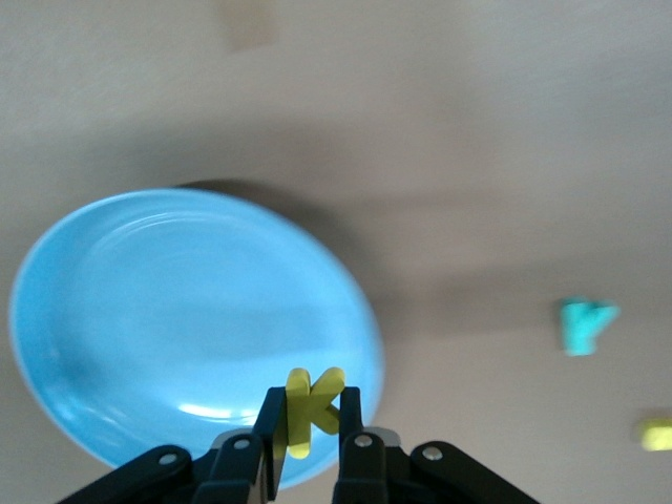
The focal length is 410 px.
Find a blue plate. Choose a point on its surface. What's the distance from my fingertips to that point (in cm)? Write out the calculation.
Where the fingertips would meet: at (313, 410), depth ~ 16.4 cm
Blue plate: at (164, 305), depth ~ 22.5 cm
Ahead = object depth - fingertip depth = 22.5 - 16.4 = 6.1 cm
Right of the fingertips ~ -8.7 cm
Down from the fingertips ~ -3.5 cm
Distance = sqrt(ahead**2 + right**2 + down**2) = sqrt(6.1**2 + (-8.7)**2 + (-3.5)**2) = 11.2 cm
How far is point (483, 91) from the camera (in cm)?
18.5
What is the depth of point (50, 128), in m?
0.20
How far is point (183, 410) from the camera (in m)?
0.25
